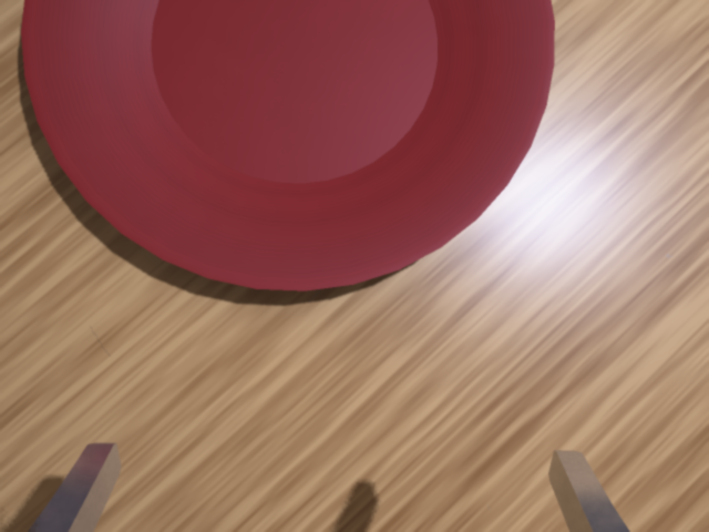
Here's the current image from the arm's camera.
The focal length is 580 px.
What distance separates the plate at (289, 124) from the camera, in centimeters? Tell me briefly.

24.4 centimeters.

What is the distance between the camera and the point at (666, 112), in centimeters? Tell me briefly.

25.7 centimeters, roughly.

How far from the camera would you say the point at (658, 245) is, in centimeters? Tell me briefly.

Around 25.1 centimeters.

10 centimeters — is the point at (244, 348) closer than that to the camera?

no

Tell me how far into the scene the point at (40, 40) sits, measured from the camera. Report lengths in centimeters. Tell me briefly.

About 22.9 centimeters.

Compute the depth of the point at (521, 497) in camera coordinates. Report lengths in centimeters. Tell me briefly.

23.7 centimeters from the camera.

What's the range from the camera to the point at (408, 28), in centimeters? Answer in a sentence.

The camera is 25.1 centimeters from the point at (408, 28).

